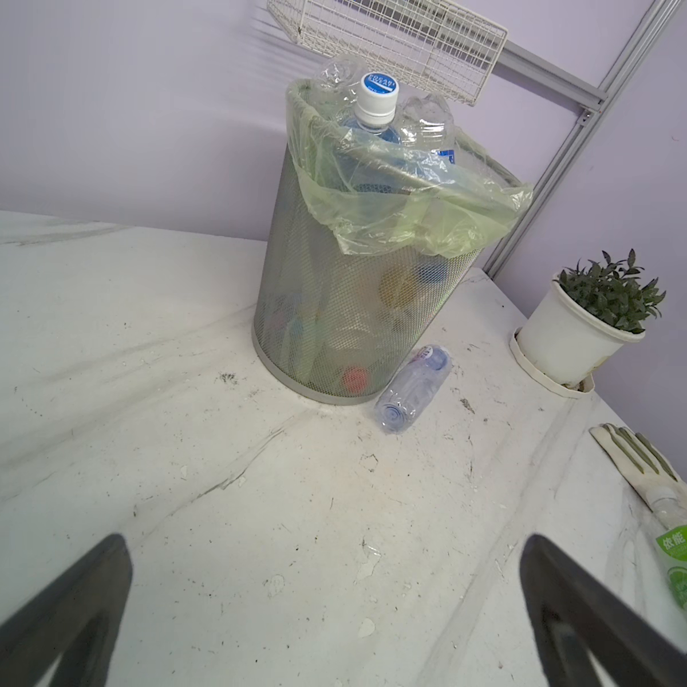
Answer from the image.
1. Q: how far are the fingertips from the bottle near (413, 387)? Round it.
About 41 cm.
